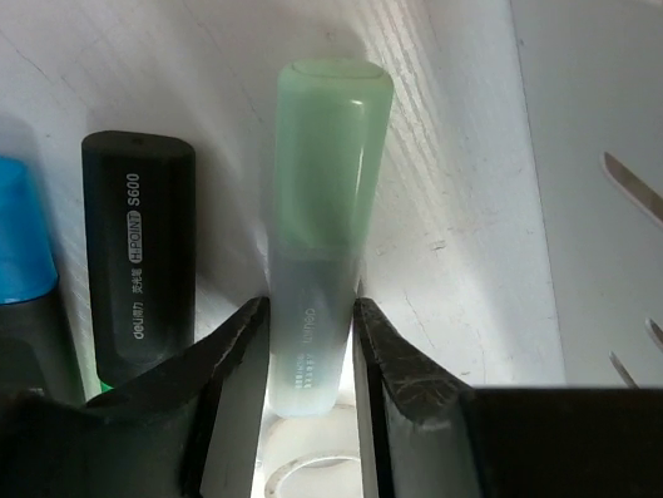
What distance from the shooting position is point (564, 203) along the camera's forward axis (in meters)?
0.12

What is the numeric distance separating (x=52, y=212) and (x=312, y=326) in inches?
2.88

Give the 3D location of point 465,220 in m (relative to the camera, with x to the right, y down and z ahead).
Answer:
(0.038, -0.008, 0.140)

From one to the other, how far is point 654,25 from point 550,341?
0.14 m

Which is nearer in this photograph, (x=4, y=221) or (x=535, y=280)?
(x=4, y=221)

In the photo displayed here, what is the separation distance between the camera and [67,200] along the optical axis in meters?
0.12

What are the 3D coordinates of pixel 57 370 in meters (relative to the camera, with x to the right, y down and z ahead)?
(-0.077, 0.034, 0.136)

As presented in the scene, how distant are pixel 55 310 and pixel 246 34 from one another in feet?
0.28

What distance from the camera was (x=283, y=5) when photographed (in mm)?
101

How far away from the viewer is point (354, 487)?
203 mm

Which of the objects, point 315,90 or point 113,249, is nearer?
point 315,90

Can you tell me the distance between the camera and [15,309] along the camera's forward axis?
0.391 feet

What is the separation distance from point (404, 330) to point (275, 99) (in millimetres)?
89

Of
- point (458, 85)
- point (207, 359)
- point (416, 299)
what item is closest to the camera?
point (207, 359)

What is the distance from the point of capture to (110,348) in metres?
0.13

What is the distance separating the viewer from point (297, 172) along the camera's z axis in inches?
4.20

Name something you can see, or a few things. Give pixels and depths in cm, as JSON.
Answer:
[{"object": "black marker", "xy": [137, 249], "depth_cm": 11.7}, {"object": "green highlighter", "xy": [318, 173], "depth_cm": 10.6}]

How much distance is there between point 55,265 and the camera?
13.1 centimetres
